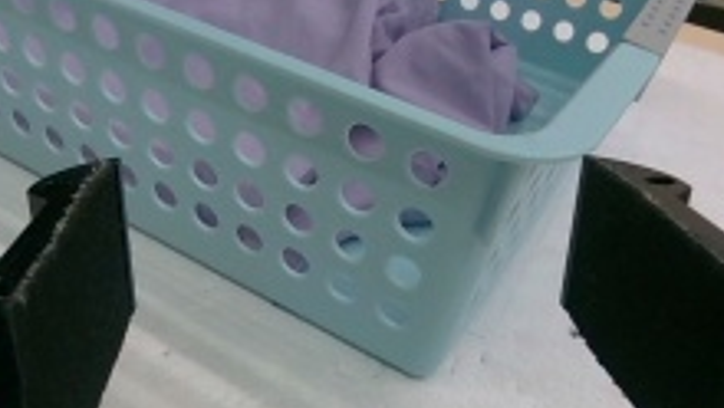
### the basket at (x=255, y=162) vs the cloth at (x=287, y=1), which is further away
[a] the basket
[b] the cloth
[b] the cloth

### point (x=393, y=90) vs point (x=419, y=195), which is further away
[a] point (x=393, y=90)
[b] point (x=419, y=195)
[a] point (x=393, y=90)

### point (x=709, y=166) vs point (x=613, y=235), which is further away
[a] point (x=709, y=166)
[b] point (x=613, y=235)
[a] point (x=709, y=166)

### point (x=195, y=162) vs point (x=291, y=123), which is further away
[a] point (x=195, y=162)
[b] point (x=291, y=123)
[a] point (x=195, y=162)

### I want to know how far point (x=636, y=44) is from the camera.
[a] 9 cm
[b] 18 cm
[b] 18 cm

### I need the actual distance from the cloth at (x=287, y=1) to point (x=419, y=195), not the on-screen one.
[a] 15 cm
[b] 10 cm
[a] 15 cm

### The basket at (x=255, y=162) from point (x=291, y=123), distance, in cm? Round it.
2 cm

